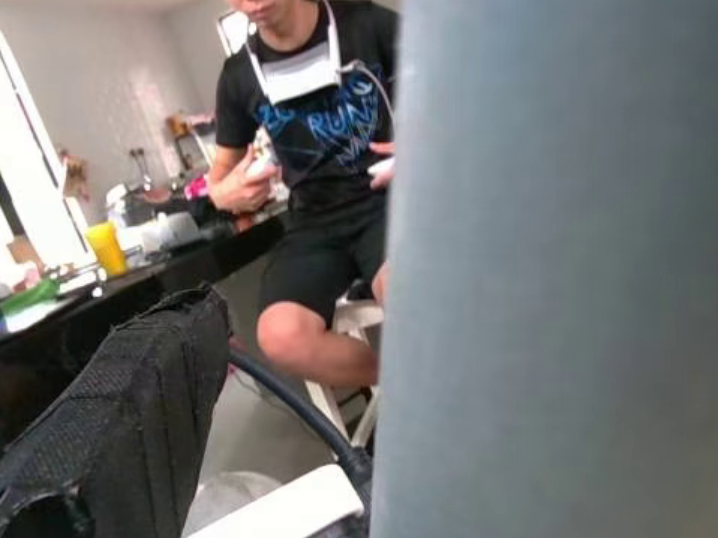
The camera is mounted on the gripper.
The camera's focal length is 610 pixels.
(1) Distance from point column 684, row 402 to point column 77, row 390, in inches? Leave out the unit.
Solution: 2.6
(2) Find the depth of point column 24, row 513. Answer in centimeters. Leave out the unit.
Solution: 5.9
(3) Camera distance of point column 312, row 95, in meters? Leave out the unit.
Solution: 1.145
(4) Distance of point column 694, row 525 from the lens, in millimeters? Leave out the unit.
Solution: 45
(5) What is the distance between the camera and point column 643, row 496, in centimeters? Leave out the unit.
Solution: 4.2
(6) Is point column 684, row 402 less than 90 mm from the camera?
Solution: Yep
